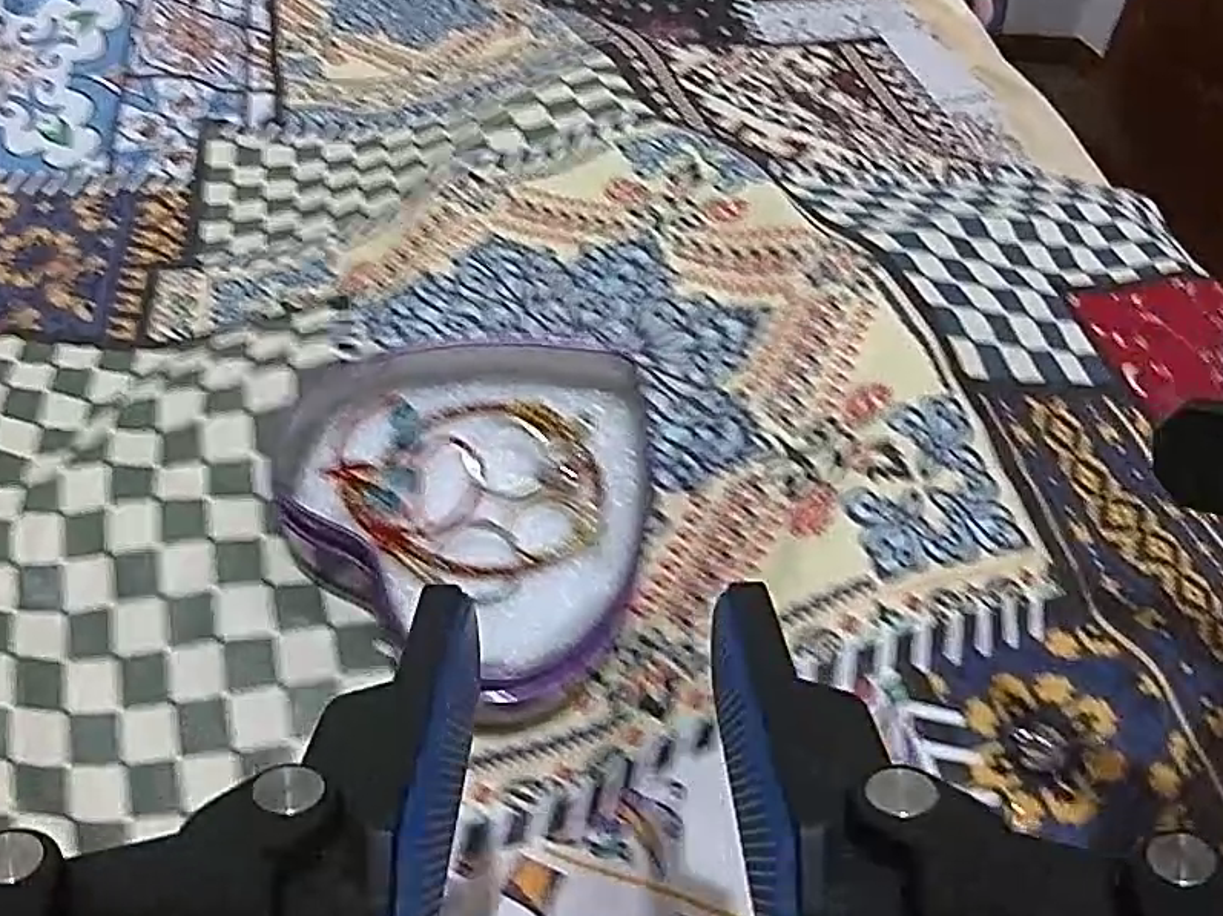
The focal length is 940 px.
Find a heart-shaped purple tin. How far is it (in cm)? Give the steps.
Pixel: (468, 487)
Endpoints: (290, 520), (643, 533)
Size in pixels = √((643 - 290)² + (533 - 520)²) = 353 px
Real size ≈ 8.5 cm
Depth = focal length · real size / size in pixels = 940 · 8.5 / 353 = 22.6 cm
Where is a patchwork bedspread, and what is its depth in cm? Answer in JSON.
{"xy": [14, 586], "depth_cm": 21.5}
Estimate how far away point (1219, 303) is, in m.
0.346
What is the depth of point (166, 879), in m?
0.065
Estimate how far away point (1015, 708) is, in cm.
19.6
